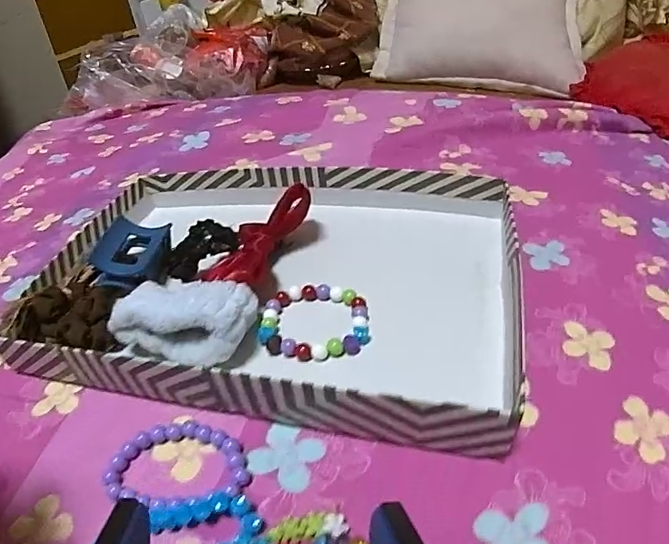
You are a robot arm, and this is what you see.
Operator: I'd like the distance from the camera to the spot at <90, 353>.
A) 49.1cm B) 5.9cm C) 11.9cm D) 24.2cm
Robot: D
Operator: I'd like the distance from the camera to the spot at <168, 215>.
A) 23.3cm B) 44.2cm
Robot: B
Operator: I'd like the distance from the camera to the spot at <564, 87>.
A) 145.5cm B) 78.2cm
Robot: B
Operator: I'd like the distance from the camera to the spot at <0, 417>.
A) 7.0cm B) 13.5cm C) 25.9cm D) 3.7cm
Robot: C
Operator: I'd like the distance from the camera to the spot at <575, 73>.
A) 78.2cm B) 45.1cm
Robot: A
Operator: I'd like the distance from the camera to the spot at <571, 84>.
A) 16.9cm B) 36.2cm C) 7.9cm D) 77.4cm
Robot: D
